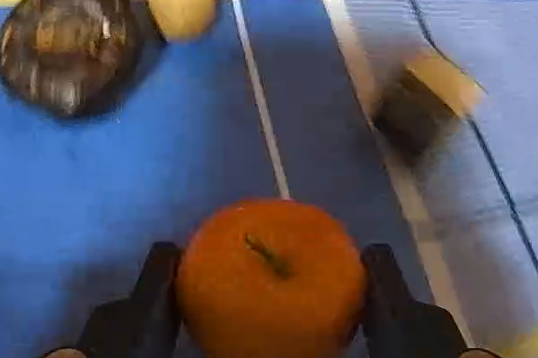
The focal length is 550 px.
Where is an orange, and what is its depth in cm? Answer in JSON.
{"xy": [270, 282], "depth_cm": 9.5}
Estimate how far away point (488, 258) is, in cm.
15.9
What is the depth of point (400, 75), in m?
0.16
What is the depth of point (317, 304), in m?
0.09
